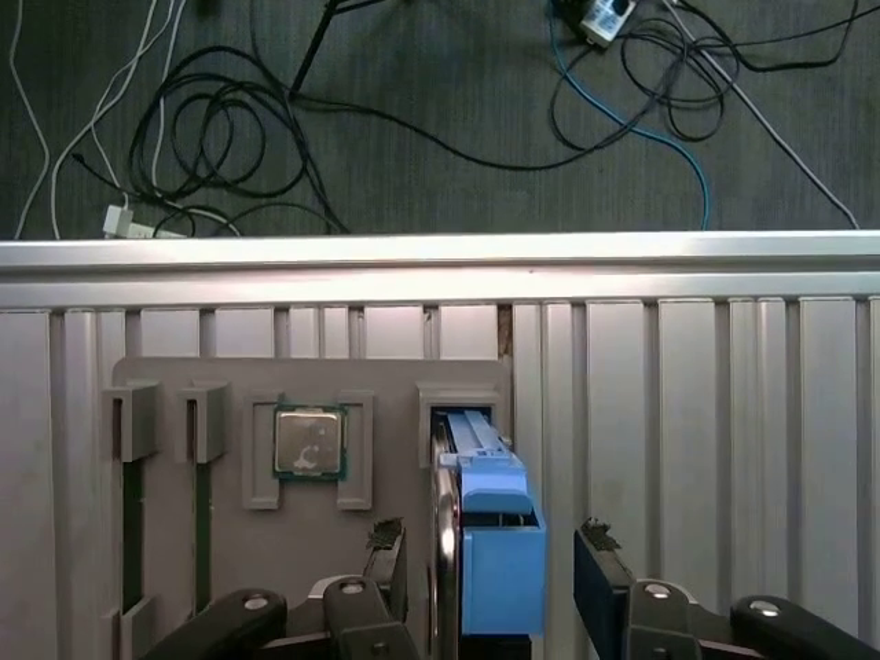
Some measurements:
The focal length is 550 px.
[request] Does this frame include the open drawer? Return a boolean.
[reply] false
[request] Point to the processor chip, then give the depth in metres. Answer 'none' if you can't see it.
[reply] [310, 443], 0.27 m
